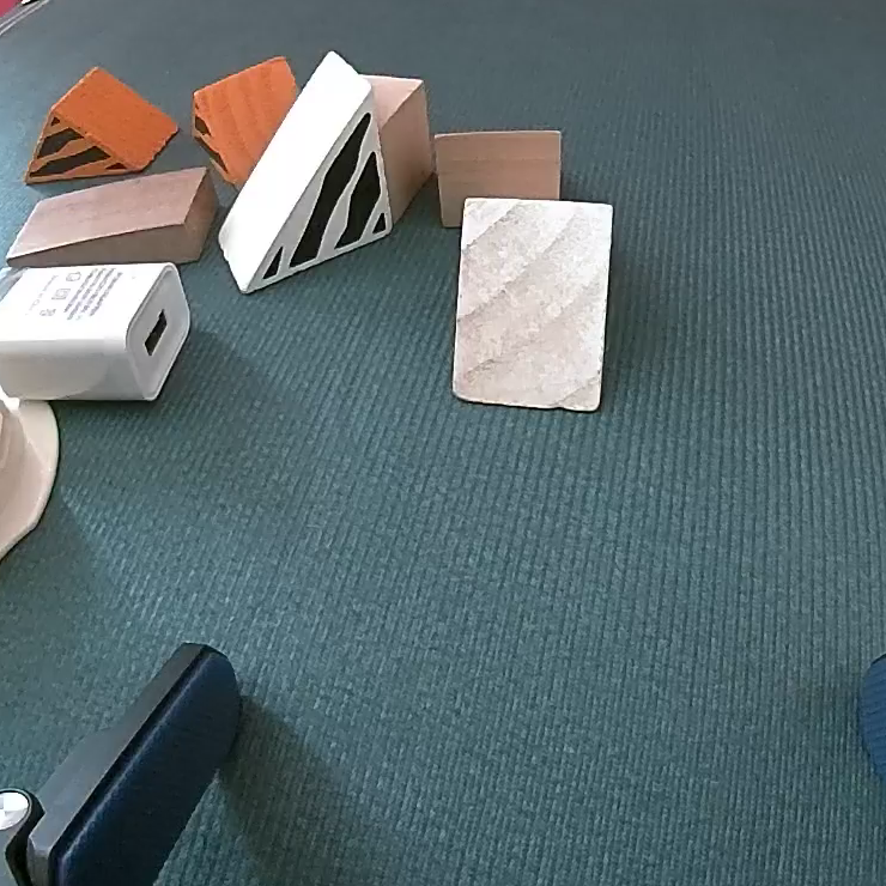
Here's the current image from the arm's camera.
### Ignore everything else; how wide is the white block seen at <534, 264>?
0.029 m

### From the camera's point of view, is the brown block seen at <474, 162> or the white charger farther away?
the brown block

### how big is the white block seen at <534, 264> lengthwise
0.041 m

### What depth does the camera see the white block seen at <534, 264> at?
0.142 m

